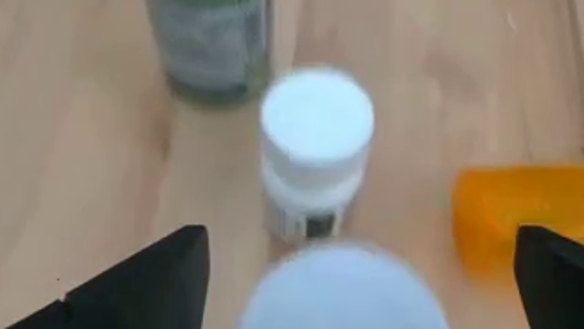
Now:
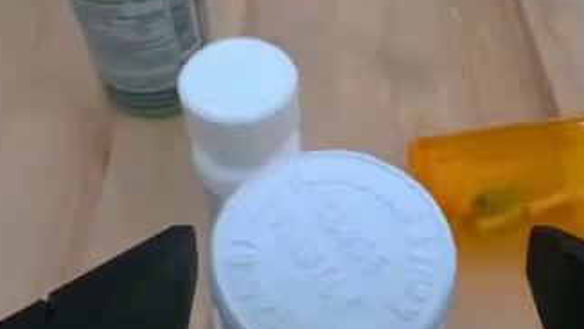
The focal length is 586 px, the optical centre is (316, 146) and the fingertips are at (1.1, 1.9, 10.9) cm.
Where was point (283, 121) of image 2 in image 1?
[355, 159]
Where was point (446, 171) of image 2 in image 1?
[492, 202]
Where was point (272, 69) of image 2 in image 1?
[350, 109]
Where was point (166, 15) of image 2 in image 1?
[240, 22]
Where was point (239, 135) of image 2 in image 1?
[315, 171]
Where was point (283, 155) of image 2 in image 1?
[346, 187]
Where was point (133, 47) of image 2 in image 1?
[204, 48]
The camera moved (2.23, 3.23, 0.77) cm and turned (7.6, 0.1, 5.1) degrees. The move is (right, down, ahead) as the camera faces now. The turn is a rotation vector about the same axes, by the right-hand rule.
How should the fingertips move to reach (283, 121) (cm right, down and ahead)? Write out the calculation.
Match in image 1: (355, 159)
Lens distortion: small
Corrected for the turn = (355, 159) rotated by (-7.6, -0.1, -5.1) degrees = (359, 234)
Parallax in y = 234 − 121 = 113 px
Pixels from centre = 234 − 146 = 88 px
Depth = (focal length × move down − pixels from centre × move ahead) / parallax = (586 × 3.23 − 88 × 0.77) / 113 = (1892.78 − 67.76) / 113 = 1825.02 / 113 = 16.2 cm
Right of the camera = (x − centre x) × depth / focal length = (283 − 316) × 16.2 / 586 = -0.9 cm
Down from the camera = (y − centre y) × depth / focal length = (121 − 146) × 16.2 / 586 = -0.7 cm
From the fingertips = (right, down, depth) − fingertips = (-0.9, -0.7, 16.2) − (1.1, 1.9, 10.9) = (-2.0, -2.6, 5.3) cm
Between the fingers? no
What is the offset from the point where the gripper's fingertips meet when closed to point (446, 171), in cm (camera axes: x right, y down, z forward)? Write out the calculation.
Match in image 1: (492, 202)
Lens distortion: small
Corrected for the turn = (492, 202) rotated by (-7.6, -0.1, -5.1) degrees = (502, 265)
Parallax in y = 265 − 171 = 94 px
Pixels from centre = 265 − 146 = 119 px
Depth = (focal length × move down − pixels from centre × move ahead) / parallax = (586 × 3.23 − 119 × 0.77) / 94 = (1892.78 − 91.63) / 94 = 1801.15 / 94 = 19.2 cm
Right of the camera = (x − centre x) × depth / focal length = (446 − 316) × 19.2 / 586 = 4.3 cm
Down from the camera = (y − centre y) × depth / focal length = (171 − 146) × 19.2 / 586 = 0.8 cm
From the fingertips = (right, down, depth) − fingertips = (4.3, 0.8, 19.2) − (1.1, 1.9, 10.9) = (3.2, -1.1, 8.3) cm
Between the fingers? no
